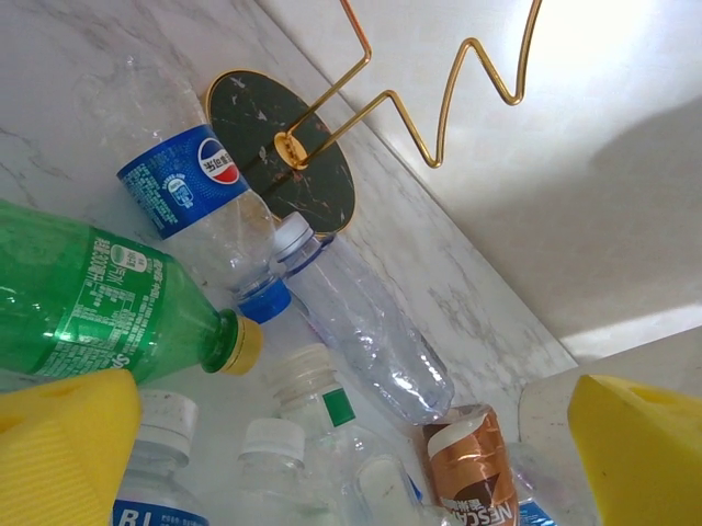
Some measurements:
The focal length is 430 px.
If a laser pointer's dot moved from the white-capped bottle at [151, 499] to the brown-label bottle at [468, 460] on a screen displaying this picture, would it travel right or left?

right

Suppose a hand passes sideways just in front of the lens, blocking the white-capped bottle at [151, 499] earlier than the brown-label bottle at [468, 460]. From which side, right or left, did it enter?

left

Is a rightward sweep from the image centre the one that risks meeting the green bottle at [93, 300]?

no

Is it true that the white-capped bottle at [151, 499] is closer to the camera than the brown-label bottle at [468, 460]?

yes

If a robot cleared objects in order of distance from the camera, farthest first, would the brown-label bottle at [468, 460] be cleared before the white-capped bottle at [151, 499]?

yes

